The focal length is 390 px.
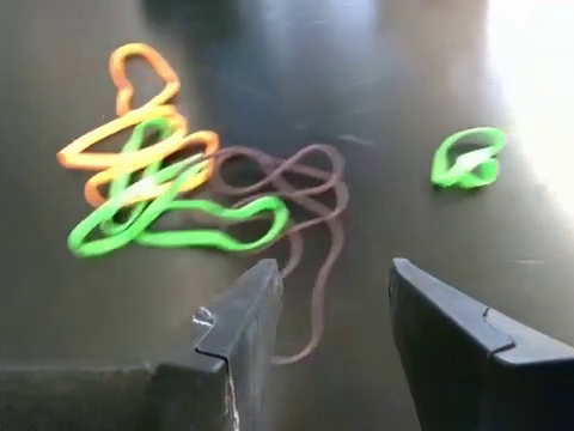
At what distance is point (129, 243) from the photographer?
20.5 centimetres

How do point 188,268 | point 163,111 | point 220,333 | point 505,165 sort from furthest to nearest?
1. point 163,111
2. point 505,165
3. point 188,268
4. point 220,333

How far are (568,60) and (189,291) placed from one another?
305 mm

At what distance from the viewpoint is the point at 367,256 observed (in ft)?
0.641

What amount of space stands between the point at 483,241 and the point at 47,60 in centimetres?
32.0

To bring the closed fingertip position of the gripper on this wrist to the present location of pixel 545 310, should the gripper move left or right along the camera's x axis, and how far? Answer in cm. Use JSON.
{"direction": "right", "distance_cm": 10.6}

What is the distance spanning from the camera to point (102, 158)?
0.760 ft

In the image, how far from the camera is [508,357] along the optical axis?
57 mm

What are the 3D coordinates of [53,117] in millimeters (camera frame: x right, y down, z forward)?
(-151, -63, 259)

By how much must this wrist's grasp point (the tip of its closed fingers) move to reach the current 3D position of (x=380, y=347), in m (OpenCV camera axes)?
(0.026, 0.040, 0.063)

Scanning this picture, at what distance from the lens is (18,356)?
0.580 ft

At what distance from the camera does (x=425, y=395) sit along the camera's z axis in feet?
0.270

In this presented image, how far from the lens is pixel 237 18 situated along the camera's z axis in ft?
1.030

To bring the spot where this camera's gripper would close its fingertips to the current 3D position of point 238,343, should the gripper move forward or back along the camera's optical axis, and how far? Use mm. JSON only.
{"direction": "back", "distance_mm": 45}

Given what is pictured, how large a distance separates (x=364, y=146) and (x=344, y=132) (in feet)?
0.053

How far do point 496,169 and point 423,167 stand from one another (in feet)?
0.139

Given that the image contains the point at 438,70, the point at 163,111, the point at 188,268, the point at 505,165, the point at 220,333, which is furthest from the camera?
the point at 438,70

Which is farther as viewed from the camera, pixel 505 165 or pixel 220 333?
pixel 505 165

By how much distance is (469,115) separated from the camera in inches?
9.73

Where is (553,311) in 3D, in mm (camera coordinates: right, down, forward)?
(124, 45, 176)

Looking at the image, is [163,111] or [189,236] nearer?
[189,236]

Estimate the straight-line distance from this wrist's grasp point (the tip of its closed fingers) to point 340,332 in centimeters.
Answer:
7.6

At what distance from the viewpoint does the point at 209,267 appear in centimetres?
19.6

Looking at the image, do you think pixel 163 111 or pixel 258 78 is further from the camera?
pixel 258 78

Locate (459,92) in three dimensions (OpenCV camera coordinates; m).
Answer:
(0.117, -0.083, 0.259)

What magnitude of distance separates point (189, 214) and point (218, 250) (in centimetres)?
2.8

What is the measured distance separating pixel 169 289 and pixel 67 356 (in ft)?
0.166
